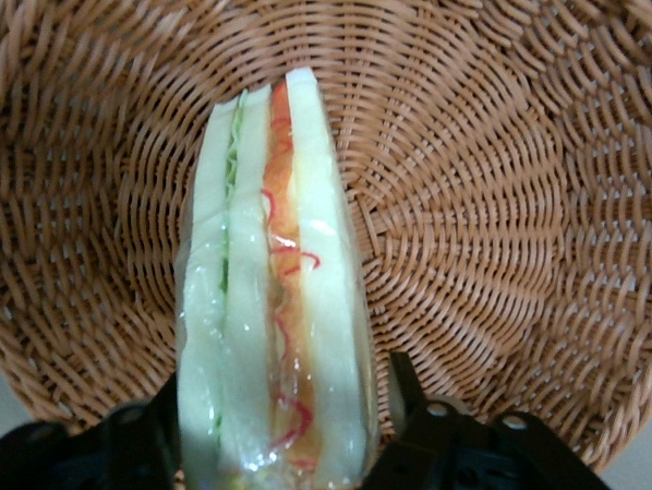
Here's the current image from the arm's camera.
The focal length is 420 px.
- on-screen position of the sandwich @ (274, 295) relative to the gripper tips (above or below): above
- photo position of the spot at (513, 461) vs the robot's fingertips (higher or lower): lower
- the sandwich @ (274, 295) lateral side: left
